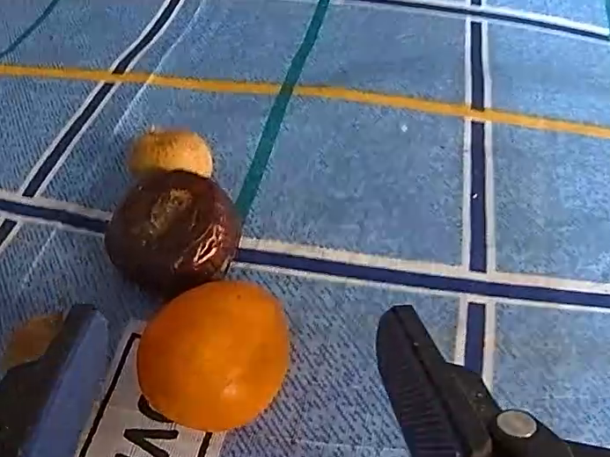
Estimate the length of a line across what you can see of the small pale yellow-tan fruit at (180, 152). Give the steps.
Actual span ~ 2.7 cm
Endpoints: (128, 152), (211, 152)
Span in the image = 211 - 128 = 83 px
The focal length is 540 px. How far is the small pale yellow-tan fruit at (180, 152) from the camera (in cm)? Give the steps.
Distance from the camera = focal length * actual span / span in the image = 540 * 2.7 / 83 = 17.6 cm
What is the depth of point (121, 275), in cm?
16.3
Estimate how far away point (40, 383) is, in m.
0.082
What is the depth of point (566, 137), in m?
0.183
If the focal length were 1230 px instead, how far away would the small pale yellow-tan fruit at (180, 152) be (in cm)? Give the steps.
Distance from the camera = focal length * actual span / span in the image = 1230 * 2.7 / 83 = 40.0 cm
